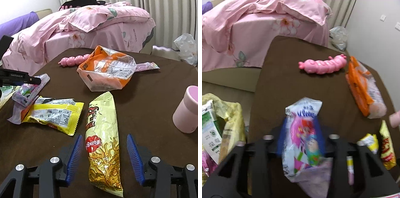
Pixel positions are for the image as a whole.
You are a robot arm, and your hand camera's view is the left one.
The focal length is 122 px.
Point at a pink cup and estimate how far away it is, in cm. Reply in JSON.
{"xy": [191, 110], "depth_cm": 14.6}
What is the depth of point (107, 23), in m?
0.438
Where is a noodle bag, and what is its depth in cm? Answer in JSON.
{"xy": [103, 143], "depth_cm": 14.1}
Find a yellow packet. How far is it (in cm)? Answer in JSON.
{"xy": [53, 115], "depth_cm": 19.9}
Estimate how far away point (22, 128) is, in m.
0.196
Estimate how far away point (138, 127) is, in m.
0.191
